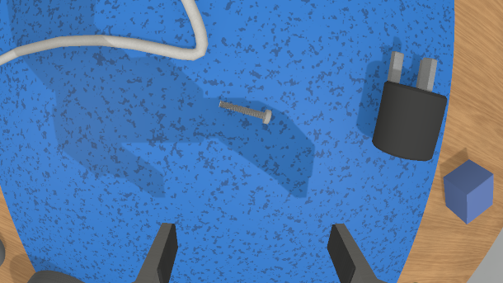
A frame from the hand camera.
wrist-cam gripper alignment to the bolt: 0.3 centimeters to the left, 5.8 centimeters up.
fingertip-nearest of the cube, the charger: The charger.
jaw tip to the spot at [215, 172] distance: 4.6 centimeters.
remaining fingertip advance to the bolt: 3.1 centimeters.
sideways and up-down end effector shift to the spot at [384, 129]: 6.9 centimeters to the right, 5.3 centimeters up.
